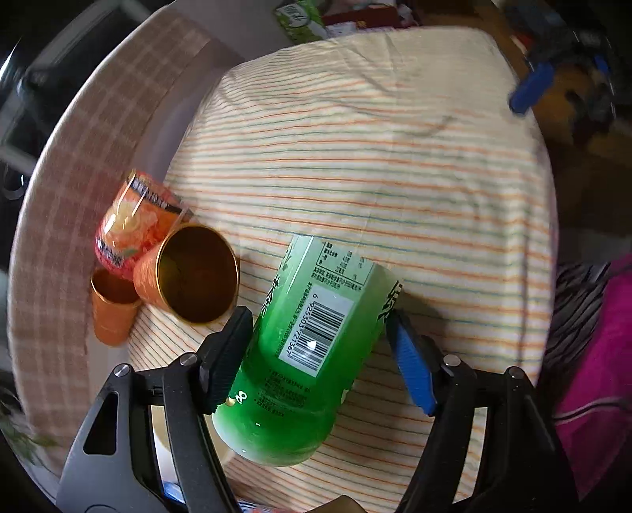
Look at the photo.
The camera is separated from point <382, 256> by 14.8 cm.
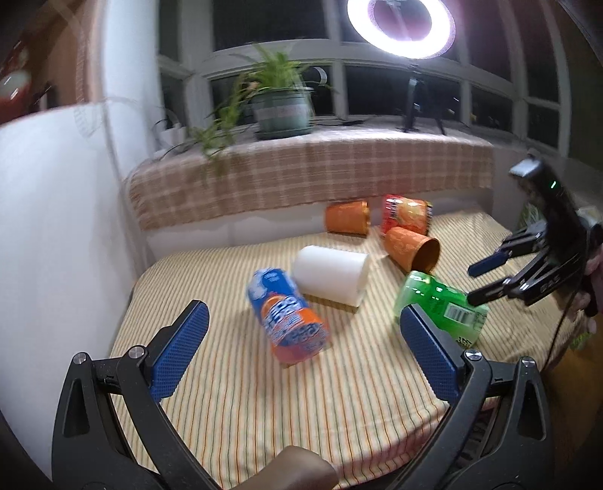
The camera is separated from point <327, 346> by 26.0 cm.
